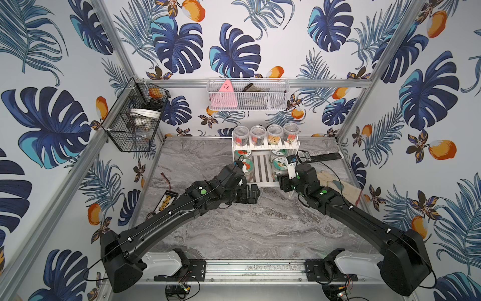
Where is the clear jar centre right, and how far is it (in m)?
(291, 130), 0.798 m
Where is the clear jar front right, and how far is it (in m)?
(275, 132), 0.795 m
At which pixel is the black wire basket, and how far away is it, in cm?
(137, 122), 92.6 cm
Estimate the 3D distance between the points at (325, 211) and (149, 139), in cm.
69.9
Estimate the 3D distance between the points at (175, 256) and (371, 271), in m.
0.596
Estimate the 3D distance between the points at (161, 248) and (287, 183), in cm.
61.1
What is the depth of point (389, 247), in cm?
41.8
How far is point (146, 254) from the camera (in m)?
0.519
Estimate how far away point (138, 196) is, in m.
1.018
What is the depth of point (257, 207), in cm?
94.1
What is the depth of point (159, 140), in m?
1.241
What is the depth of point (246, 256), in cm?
80.0
